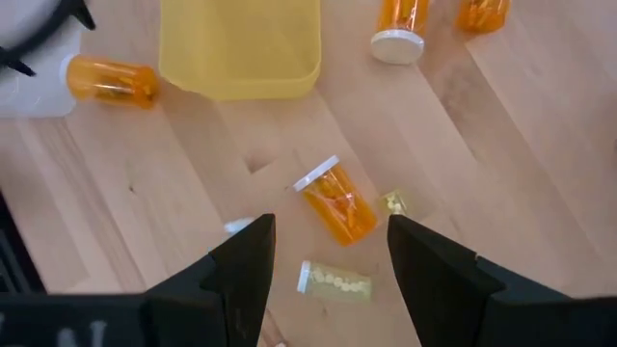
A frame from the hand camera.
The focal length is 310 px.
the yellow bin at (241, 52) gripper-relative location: Left by 0.076 m / up by 0.060 m / forward by 0.231 m.
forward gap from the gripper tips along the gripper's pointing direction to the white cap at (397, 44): 0.192 m.
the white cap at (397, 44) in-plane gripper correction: Right by 0.066 m / up by 0.066 m.
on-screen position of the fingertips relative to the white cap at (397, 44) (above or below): Below.
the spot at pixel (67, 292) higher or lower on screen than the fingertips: Lower.
